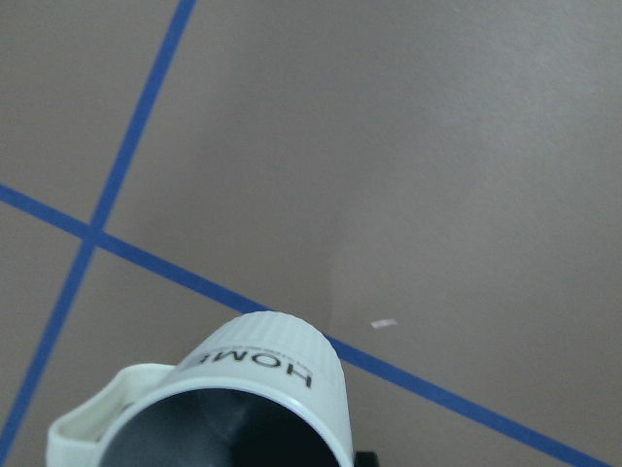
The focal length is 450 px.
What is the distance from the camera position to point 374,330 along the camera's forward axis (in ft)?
0.924

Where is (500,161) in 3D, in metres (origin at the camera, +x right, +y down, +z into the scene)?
(0.117, -0.044, 0.280)

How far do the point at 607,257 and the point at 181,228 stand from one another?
0.267m

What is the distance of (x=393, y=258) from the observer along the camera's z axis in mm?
281

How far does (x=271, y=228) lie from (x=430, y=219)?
99 mm

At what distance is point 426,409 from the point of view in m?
0.281

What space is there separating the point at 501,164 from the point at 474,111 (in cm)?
3.7

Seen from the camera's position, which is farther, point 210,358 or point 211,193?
point 211,193

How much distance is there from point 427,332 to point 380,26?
0.635ft

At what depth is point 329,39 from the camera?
283 millimetres

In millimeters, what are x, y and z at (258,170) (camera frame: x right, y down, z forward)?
(-34, -39, 284)

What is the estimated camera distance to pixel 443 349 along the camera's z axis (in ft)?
0.921

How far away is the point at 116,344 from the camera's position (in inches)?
11.28

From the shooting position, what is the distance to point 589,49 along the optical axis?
0.913 feet

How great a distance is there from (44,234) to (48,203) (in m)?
0.020

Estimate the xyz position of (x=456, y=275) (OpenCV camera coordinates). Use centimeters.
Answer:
(9.0, 2.7, 28.0)

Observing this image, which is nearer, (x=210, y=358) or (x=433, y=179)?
(x=210, y=358)

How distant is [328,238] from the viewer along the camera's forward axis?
0.926ft

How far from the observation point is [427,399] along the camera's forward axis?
0.921 ft

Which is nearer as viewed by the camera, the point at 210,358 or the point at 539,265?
the point at 210,358

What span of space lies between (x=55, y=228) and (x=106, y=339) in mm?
78
